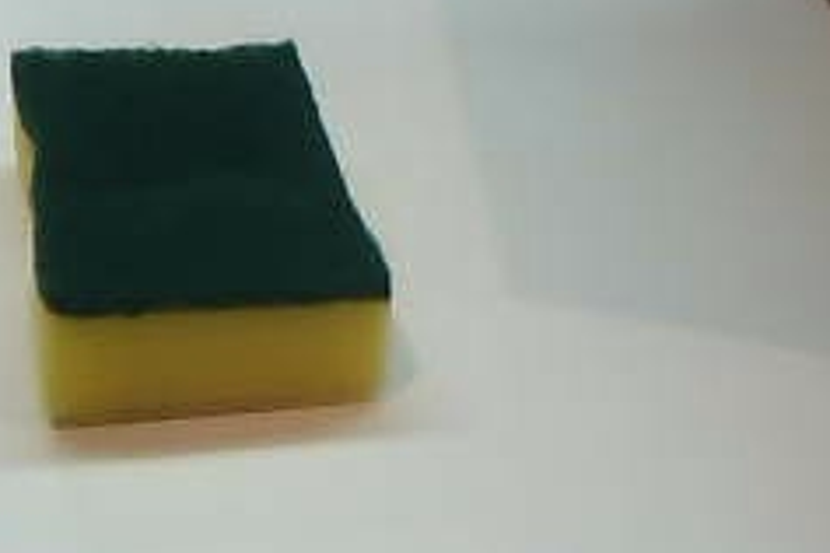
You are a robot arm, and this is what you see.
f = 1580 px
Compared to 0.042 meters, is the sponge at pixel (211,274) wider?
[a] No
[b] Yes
b
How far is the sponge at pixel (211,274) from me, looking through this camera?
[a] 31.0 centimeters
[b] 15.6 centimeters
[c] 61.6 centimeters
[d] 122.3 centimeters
a
